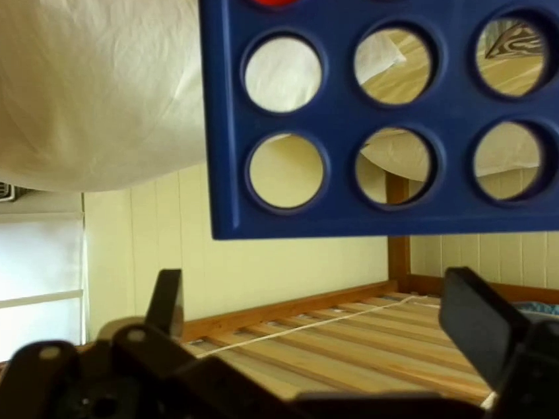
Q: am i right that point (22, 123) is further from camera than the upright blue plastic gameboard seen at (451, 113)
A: yes
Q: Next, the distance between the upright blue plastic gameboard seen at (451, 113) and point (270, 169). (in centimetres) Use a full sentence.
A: A straight line from the upright blue plastic gameboard seen at (451, 113) to point (270, 169) would be 157.5 cm long.
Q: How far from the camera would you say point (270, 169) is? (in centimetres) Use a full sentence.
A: From where the picture was taken, point (270, 169) is about 172.5 cm away.
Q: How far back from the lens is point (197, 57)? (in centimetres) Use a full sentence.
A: The distance between the lens and point (197, 57) is 43.5 cm.
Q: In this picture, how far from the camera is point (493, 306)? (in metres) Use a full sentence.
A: Measured from the camera, point (493, 306) is 0.136 m away.
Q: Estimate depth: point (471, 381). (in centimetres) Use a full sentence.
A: Point (471, 381) sits 109.5 cm from the camera.
